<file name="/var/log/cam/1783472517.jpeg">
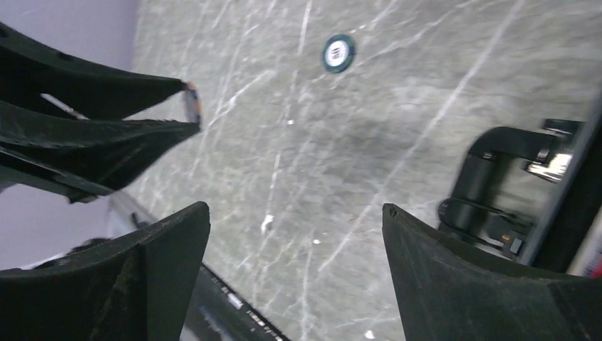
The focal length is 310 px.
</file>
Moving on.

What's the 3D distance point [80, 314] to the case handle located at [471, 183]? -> 23.6 cm
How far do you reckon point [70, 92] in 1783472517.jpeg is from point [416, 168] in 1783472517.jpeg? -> 27.1 cm
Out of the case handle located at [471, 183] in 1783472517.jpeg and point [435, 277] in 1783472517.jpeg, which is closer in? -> point [435, 277] in 1783472517.jpeg
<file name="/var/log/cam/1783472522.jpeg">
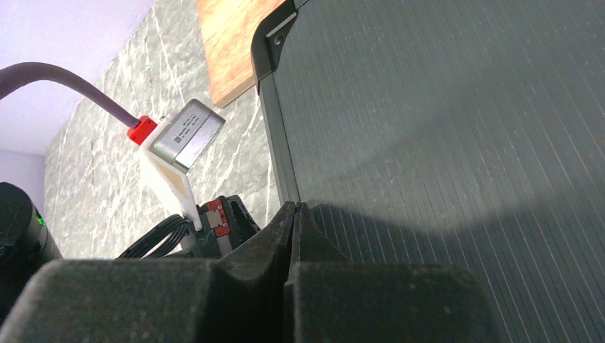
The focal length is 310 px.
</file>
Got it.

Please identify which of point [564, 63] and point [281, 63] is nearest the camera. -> point [564, 63]
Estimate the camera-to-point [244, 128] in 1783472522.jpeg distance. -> 33.8 cm
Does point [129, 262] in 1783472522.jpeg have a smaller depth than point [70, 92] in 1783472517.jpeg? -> yes
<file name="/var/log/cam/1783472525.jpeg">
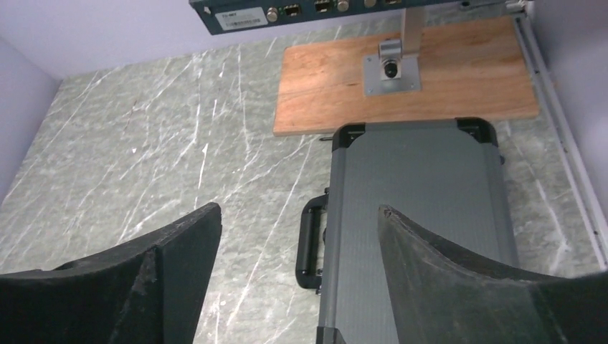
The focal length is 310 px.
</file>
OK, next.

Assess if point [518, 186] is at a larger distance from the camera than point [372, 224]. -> yes
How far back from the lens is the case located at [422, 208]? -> 37.3 cm
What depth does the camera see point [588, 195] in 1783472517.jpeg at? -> 17.0 cm
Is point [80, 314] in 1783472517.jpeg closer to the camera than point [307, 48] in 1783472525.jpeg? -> yes
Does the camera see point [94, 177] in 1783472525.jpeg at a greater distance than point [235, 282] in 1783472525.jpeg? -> yes
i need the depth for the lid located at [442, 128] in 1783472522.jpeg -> 12.0 cm
